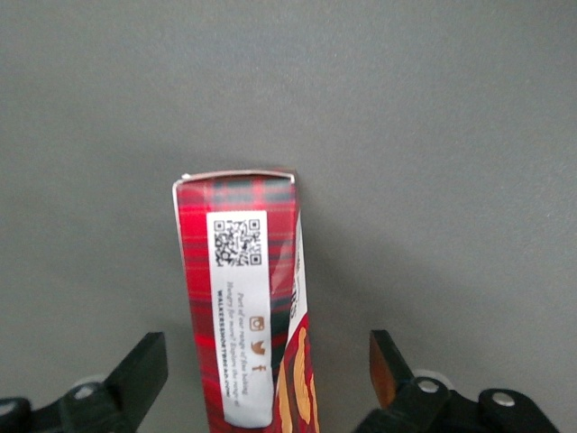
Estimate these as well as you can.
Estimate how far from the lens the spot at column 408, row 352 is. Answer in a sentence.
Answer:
From the lens, the spot at column 408, row 352 is about 22.7 centimetres away.
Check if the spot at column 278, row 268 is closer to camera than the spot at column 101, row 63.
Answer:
Yes
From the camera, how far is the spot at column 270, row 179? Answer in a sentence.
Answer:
Relative to the camera, the spot at column 270, row 179 sits at a depth of 11.1 centimetres.
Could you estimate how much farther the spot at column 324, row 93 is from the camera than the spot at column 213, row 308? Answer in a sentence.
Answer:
Seen from the camera, the spot at column 324, row 93 lies further off than the spot at column 213, row 308 by about 9.1 centimetres.
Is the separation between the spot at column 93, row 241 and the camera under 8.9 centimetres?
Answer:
No
